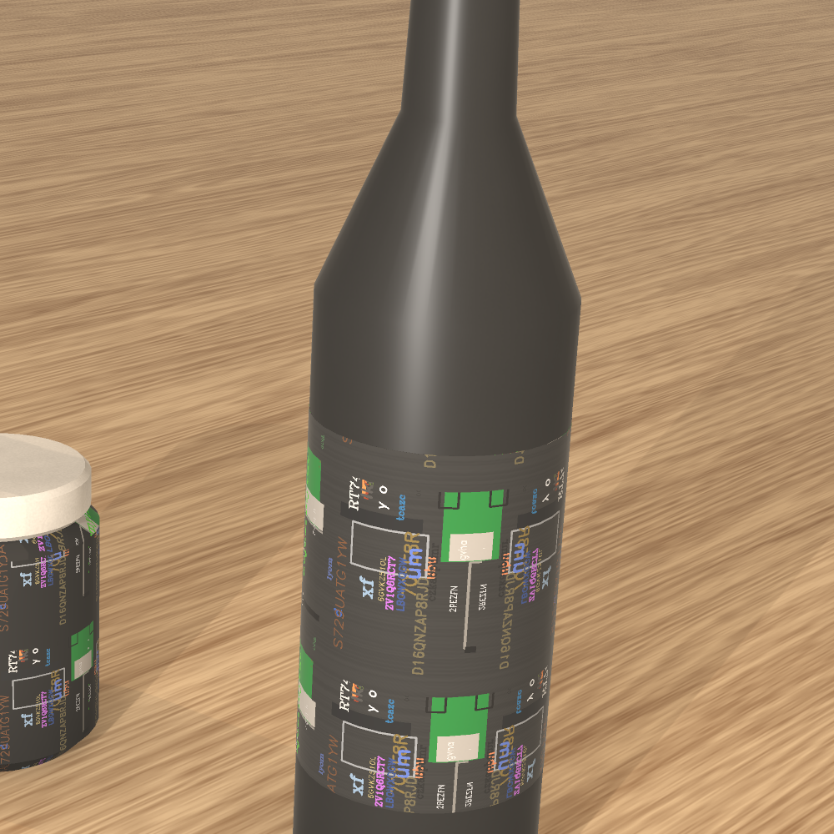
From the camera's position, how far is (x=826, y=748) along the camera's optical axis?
73.7 cm

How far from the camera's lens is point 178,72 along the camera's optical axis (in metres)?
1.993

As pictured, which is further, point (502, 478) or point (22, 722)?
point (22, 722)

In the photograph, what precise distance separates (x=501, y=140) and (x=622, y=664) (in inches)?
11.58

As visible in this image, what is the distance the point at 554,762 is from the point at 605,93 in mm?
1367

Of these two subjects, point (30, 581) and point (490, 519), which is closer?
point (490, 519)

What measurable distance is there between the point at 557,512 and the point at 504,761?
7.5cm

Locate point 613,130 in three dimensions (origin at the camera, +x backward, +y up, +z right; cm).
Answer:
(-182.8, 25.3, 17.3)

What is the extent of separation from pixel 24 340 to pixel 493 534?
2.048 feet

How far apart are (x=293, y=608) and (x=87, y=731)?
142 mm

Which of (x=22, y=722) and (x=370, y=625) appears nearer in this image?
(x=370, y=625)

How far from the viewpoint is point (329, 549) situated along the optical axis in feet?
1.929

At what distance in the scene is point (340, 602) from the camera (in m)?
0.589

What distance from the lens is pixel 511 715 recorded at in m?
0.599

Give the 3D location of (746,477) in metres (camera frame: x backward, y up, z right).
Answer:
(-1.000, -0.029, 0.159)

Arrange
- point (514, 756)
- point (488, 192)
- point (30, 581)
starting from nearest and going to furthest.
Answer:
point (488, 192) → point (514, 756) → point (30, 581)

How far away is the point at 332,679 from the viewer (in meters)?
0.598

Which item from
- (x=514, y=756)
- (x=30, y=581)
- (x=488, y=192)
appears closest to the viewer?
(x=488, y=192)

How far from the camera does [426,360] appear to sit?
0.555 meters

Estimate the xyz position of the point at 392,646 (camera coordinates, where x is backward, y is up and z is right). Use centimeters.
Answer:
(-58.4, -6.5, -0.7)

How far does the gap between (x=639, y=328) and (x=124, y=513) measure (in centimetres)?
42.6

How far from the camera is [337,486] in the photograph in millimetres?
580

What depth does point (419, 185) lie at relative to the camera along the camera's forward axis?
1.827ft
